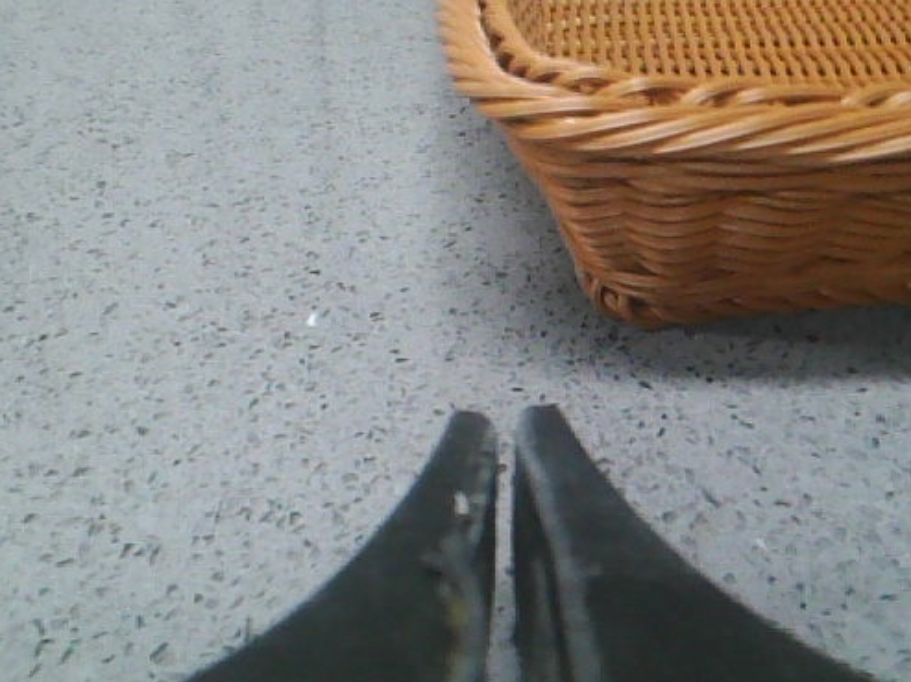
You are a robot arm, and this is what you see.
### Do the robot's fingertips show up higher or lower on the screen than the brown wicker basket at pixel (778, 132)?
In the photo, the robot's fingertips appear lower than the brown wicker basket at pixel (778, 132).

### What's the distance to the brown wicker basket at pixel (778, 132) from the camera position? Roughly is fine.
The brown wicker basket at pixel (778, 132) appears at a camera distance of 148 millimeters.

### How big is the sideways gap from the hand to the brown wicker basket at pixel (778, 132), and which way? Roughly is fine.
In the left-right direction, the brown wicker basket at pixel (778, 132) is displaced from the claw by 46 millimeters right.

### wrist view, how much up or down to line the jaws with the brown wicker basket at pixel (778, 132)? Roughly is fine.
In the gripper's frame, the brown wicker basket at pixel (778, 132) sits relative to its pointing line, up or down, at 39 millimeters up.

